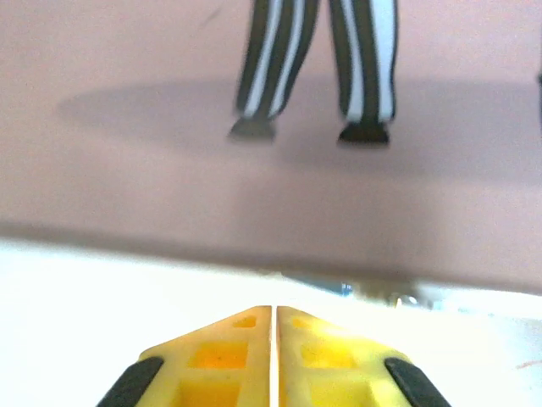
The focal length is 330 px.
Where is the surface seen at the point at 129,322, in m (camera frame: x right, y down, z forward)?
(-0.059, 0.051, 0.141)

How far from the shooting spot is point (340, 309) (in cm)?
12.8

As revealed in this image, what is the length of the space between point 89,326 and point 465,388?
0.502ft

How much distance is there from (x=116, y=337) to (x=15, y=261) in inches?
2.31

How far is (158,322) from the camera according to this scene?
13.9cm

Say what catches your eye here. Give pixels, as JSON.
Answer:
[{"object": "padlock", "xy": [399, 297]}]

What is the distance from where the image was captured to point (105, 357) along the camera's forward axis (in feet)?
0.468

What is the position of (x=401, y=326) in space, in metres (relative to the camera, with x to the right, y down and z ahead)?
(0.050, 0.046, 0.125)

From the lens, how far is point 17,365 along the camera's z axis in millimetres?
149

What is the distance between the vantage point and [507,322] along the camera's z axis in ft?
0.391

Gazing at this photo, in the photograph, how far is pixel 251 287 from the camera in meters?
0.133

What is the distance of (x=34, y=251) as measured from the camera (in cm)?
14.7

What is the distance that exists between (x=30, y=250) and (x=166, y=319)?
0.070 meters

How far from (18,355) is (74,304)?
37mm

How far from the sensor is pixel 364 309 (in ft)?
0.415
